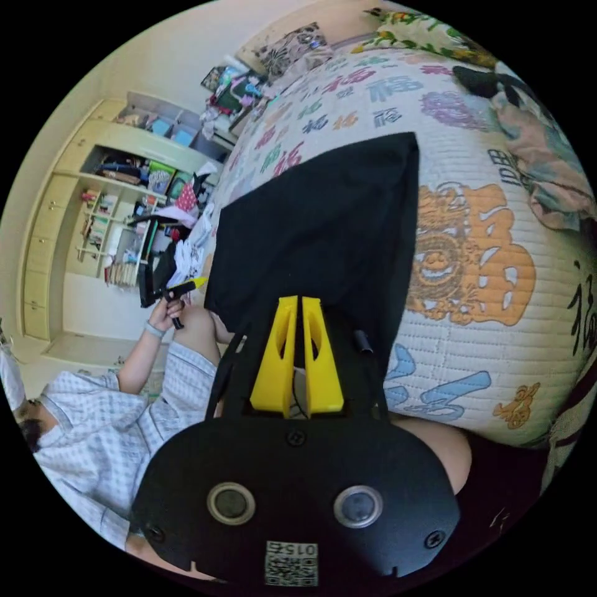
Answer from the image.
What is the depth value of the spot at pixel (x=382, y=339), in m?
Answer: 0.167
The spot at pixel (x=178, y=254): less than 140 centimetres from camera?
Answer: Yes
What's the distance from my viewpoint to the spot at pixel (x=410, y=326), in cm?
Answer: 15.5
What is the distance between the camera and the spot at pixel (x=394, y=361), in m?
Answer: 0.162
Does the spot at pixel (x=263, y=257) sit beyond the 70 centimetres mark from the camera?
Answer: No
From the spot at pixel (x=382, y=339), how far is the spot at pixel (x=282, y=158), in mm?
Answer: 466
